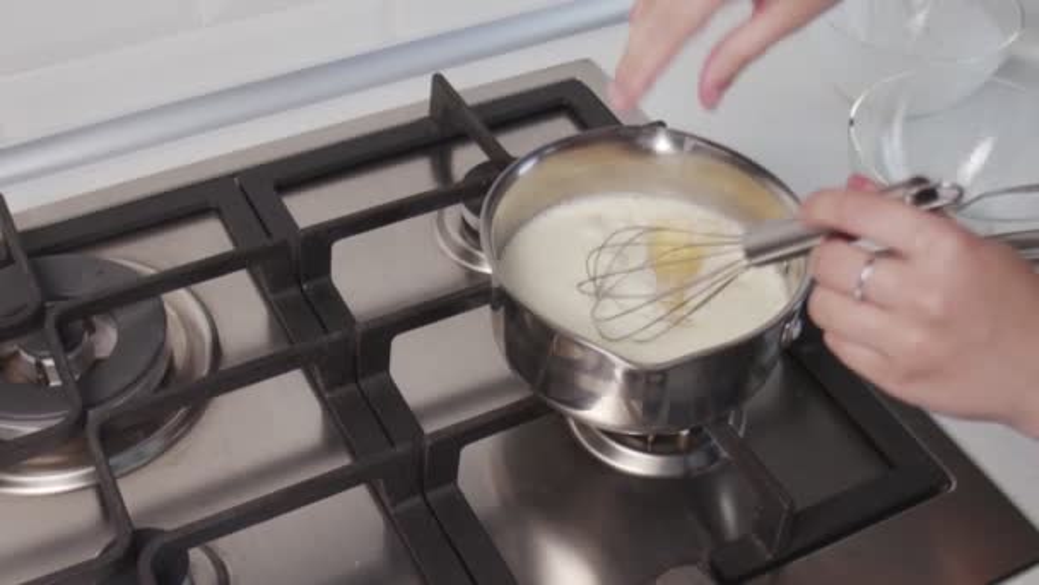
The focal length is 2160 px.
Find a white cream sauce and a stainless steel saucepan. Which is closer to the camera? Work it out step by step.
White cream sauce: pixel (587, 228), depth ≈ 115.9 cm
Stainless steel saucepan: pixel (593, 365), depth ≈ 101.2 cm
Compare the depths: 101.2 < 115.9
Closer to the camera: stainless steel saucepan
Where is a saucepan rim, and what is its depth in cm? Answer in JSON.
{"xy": [638, 139], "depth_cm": 115.1}
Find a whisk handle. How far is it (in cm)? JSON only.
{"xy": [809, 238], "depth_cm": 102.5}
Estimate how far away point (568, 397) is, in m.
1.038
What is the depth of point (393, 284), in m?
1.187
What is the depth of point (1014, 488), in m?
1.112
